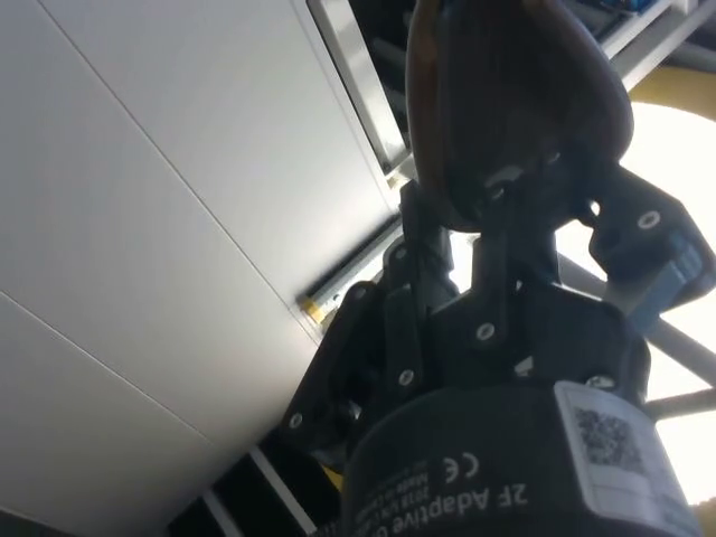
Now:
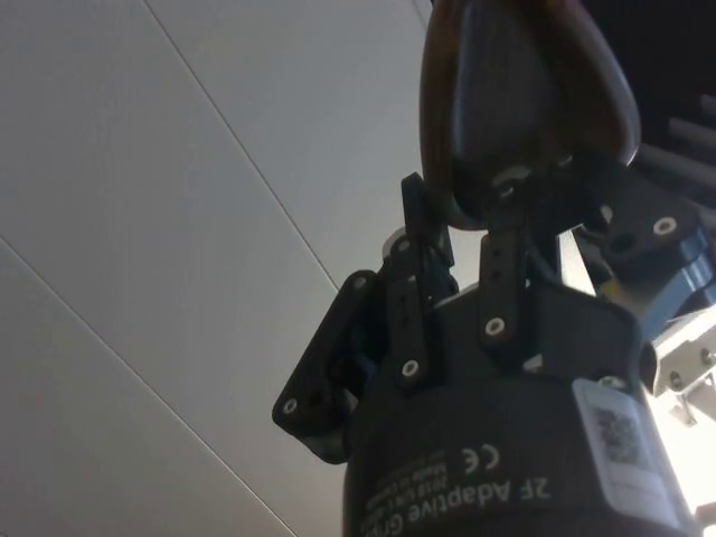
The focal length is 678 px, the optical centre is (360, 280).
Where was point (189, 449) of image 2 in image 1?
[24, 325]
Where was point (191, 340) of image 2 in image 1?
[8, 214]
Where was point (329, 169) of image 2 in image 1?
[136, 18]
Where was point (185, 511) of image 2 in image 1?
[29, 387]
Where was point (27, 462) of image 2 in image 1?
out of view
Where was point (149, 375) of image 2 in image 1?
out of view
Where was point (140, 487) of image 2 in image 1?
out of view
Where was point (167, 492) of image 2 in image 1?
[6, 371]
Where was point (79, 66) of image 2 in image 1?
out of view
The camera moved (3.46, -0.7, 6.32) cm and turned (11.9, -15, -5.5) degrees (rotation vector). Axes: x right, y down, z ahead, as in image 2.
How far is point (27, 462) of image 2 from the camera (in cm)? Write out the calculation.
Match in image 1: out of view, so can't triangulate
Estimated depth ≈ 138.8 cm
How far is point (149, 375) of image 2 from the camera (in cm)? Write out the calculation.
Match in image 1: out of view, so can't triangulate
Estimated depth ≈ 141.8 cm
